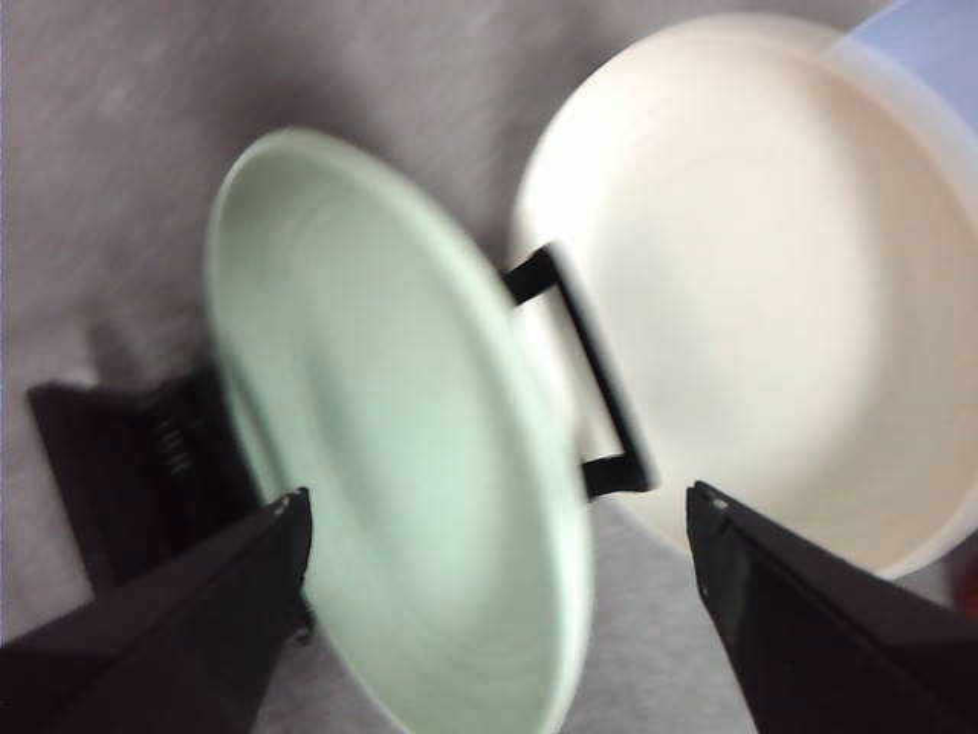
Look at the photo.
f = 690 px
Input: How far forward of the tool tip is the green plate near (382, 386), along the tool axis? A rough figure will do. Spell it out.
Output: nine centimetres
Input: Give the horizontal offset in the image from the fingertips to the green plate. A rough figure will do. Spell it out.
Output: four centimetres to the left
